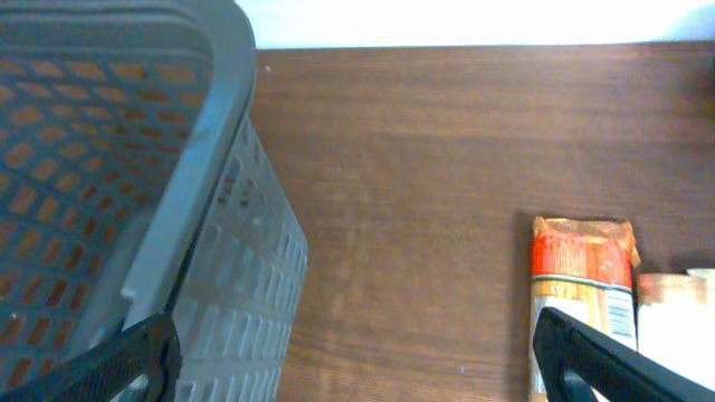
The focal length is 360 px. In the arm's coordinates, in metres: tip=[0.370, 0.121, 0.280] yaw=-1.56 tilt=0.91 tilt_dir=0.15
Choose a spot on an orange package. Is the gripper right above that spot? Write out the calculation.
Orange package: pixel (581, 284)
Going straight down, the gripper lands at: (408, 361)
Gap right in the picture ≈ 0.161 m
Gap up in the picture ≈ 0.063 m
Picture right, in the arm's axes = (cos(yaw), sin(yaw)) = (cos(-1.56), sin(-1.56)) = (0.011, -1.000)
Picture up, in the arm's axes = (-sin(yaw), cos(yaw)) = (1.000, 0.011)
Move = gap right × picture right + gap up × picture up = 0.161 × (0.011, -1.000) + 0.063 × (1.000, 0.011) = (0.065, -0.160) m
Goal = tip + move = (0.370, 0.121) + (0.065, -0.160) = (0.435, -0.039) m
Length of the move = √(0.065² + (-0.160)²) = 0.173 m
Lined up (within 0.02 m)? 0.173 ≥ 0.02, so no
